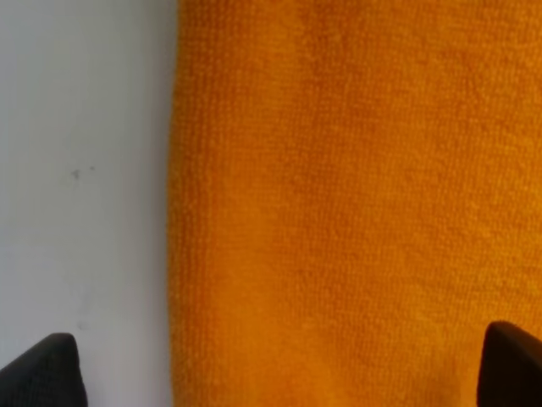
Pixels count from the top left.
Query: If you measured straight from point 190,188 to point 108,342 with a ruler, what would you get (centimeters)?
Result: 6 centimeters
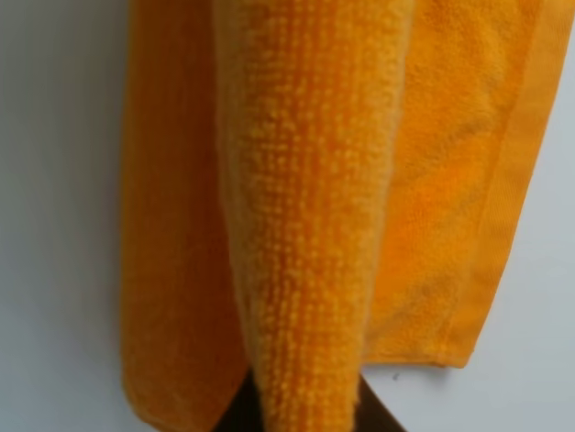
Query: If you measured straight from point 115,169 to point 53,165 with a ruler, what would you get (centimeters)?
Result: 2 centimeters
